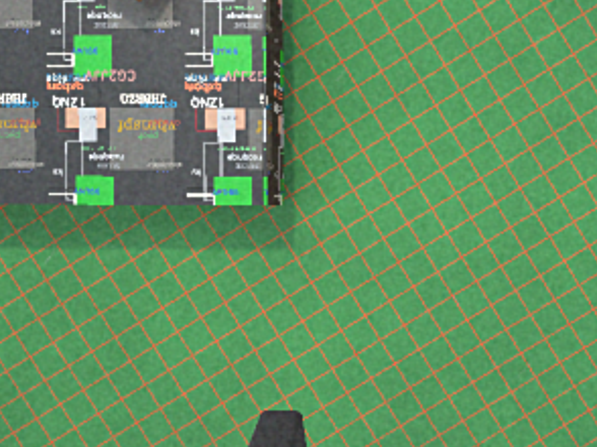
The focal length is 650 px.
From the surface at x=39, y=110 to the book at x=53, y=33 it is 3.1 centimetres.
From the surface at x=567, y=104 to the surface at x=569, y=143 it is 1.7 centimetres.
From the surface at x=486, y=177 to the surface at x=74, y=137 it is 16.6 centimetres.
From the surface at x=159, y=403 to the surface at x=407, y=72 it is 18.1 centimetres.
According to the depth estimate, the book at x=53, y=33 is 27.9 centimetres from the camera.
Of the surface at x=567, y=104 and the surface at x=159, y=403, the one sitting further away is the surface at x=159, y=403.
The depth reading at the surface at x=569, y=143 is 26.0 centimetres.
